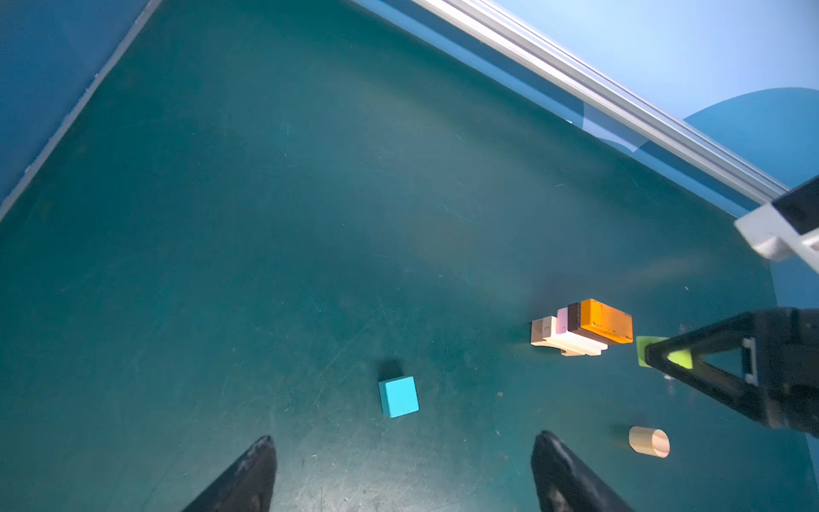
A box must be placed so both the tan short cylinder near (646, 440) and the teal cube near (399, 397) are to its right in the image. Which one should it sit just beside, the teal cube near (399, 397) or the tan short cylinder near (646, 440)?
(A) the teal cube
(B) the tan short cylinder

(A) the teal cube

If this image were projected onto a thin screen and watched from in front of the screen, would the teal cube near (399, 397) appear to the right or left of the tan short cylinder near (646, 440)?
(A) left
(B) right

(A) left

